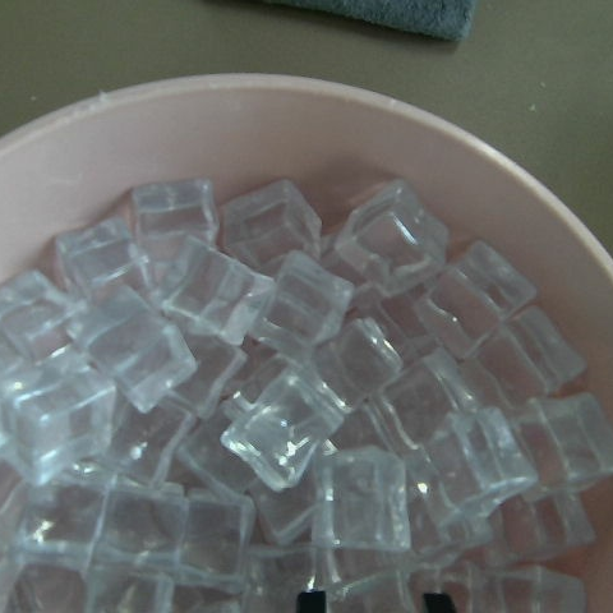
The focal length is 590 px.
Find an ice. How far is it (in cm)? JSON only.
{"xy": [268, 222], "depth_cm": 17.6}
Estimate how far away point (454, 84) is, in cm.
25.9
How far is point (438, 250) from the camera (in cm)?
16.7
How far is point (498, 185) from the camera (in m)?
0.149
